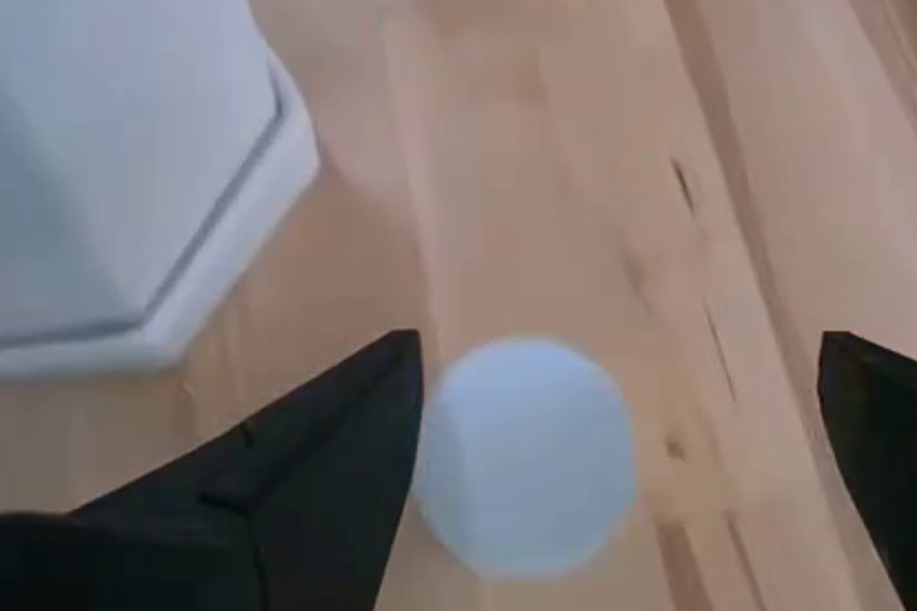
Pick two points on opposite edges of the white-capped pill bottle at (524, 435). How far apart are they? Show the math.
Actual size ≈ 3.4 cm
Opposite edges: (524, 338), (524, 578)
Apparent size = 578 - 338 = 240 px
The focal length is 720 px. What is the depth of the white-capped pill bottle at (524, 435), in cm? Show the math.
Distance from the camera = focal length × actual size / apparent size = 720 × 3.4 / 240 = 10.2 cm
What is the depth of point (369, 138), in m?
0.20
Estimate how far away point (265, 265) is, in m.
0.18
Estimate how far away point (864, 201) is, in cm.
19.9
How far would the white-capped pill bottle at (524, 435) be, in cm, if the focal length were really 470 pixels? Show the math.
Distance from the camera = focal length × actual size / apparent size = 470 × 3.4 / 240 = 6.7 cm
